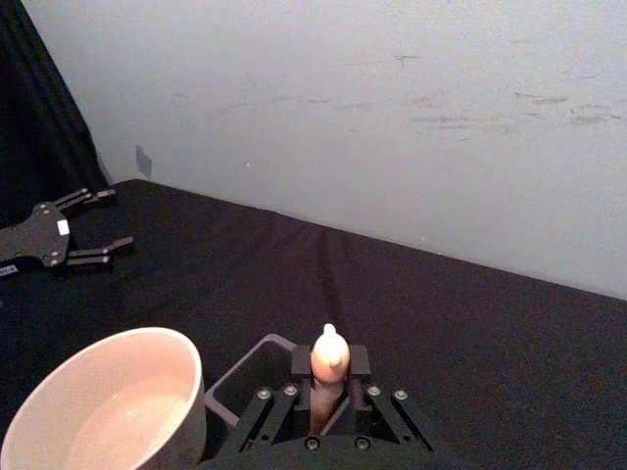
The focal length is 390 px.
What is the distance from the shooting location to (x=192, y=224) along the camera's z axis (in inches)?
24.53

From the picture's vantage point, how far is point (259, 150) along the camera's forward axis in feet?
1.861

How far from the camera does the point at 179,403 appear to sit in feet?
1.040

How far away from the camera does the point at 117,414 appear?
0.316 meters

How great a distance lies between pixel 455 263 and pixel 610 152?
177mm

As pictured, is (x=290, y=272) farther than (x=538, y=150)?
Yes

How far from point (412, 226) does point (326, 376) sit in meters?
0.343

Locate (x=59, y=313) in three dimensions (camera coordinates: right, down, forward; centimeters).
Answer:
(-31.5, 9.8, 47.7)

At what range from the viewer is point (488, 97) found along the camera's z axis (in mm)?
341

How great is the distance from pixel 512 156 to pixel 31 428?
440mm

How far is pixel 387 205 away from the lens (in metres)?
0.472

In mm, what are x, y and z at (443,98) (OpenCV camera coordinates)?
(125, -130, 365)

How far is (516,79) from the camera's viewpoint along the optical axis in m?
0.320

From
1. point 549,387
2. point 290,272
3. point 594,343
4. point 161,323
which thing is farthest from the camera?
point 290,272

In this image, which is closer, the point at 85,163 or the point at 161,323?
the point at 161,323

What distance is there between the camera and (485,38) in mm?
319

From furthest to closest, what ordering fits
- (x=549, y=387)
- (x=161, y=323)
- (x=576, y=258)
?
(x=161, y=323) > (x=576, y=258) > (x=549, y=387)

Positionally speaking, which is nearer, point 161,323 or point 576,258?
point 576,258

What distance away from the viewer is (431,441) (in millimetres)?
112

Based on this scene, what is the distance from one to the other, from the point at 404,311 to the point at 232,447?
29.9 centimetres

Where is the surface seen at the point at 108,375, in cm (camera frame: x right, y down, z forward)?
(-16.8, 11.6, 31.6)

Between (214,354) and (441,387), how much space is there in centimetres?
21.1

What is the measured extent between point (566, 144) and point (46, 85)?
96.0 cm
